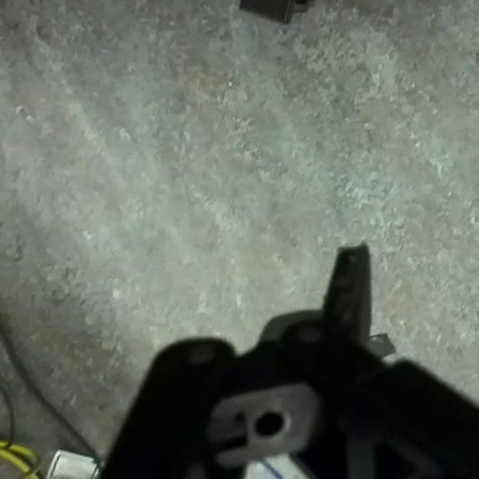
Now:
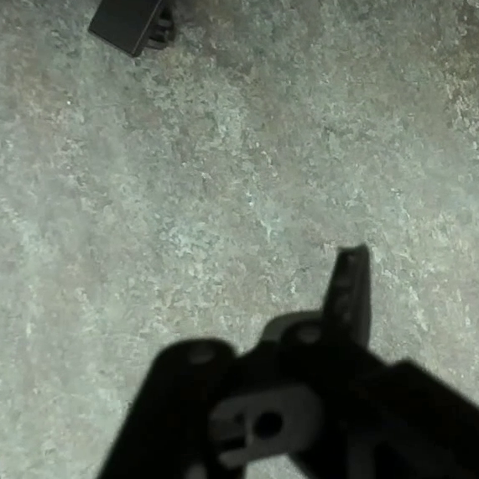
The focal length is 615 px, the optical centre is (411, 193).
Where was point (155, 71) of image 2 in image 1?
[302, 35]
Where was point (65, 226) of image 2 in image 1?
[250, 200]
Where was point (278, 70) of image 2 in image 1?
[420, 6]
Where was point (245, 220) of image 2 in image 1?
[414, 162]
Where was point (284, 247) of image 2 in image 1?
[457, 180]
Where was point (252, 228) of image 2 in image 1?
[423, 168]
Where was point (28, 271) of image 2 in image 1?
[227, 247]
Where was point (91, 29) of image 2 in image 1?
[239, 6]
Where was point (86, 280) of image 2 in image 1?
[279, 246]
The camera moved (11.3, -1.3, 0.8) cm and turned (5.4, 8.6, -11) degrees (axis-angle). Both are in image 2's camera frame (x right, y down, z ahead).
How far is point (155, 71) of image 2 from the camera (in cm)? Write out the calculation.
In image 1: (302, 35)
Lens distortion: small
Without the rotation = (302, 35) rotated by (-5.4, -8.6, 11) degrees = (235, 64)
Disparity in x = 235 - 155 = 80 px
Pixels from centre = 235 - 411 = -176 px
Depth = (focal length * move right - pixels from centre * move ahead) / disparity = (615 * 11.3 - (-176) * 0.8) / 80 = (6949.5 - (-140.8)) / 80 = 7090.3 / 80 = 88.6 cm
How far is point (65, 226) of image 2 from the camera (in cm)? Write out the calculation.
In image 1: (250, 200)
Lens distortion: small
Without the rotation = (250, 200) rotated by (-5.4, -8.6, 11) degrees = (142, 218)
Disparity in x = 142 - 65 = 77 px
Pixels from centre = 142 - 411 = -269 px
Depth = (focal length * move right - pixels from centre * move ahead) / disparity = (615 * 11.3 - (-269) * 0.8) / 77 = (6949.5 - (-215.2)) / 77 = 7164.7 / 77 = 93.0 cm
